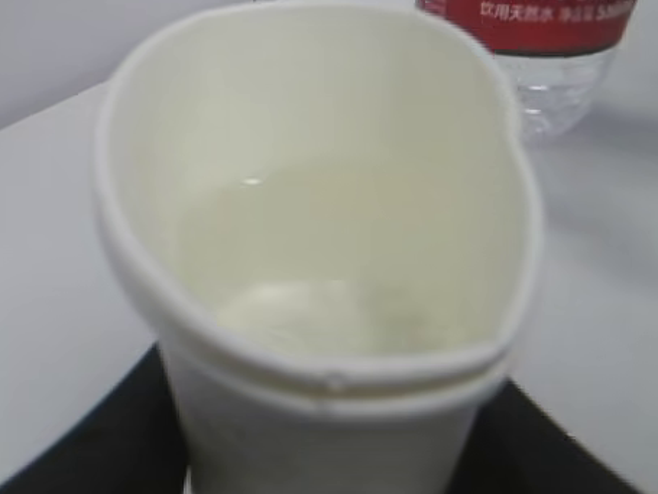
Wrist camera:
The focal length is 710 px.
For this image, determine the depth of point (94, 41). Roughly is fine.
approximately 44 cm

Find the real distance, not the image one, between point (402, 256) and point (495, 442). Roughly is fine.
approximately 6 cm

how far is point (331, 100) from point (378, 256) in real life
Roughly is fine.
approximately 4 cm

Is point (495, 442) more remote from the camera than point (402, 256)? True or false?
false

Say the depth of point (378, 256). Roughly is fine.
approximately 15 cm

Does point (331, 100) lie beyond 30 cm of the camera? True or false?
false

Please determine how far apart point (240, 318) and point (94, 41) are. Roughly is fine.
approximately 34 cm

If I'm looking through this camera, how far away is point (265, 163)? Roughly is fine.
approximately 13 cm

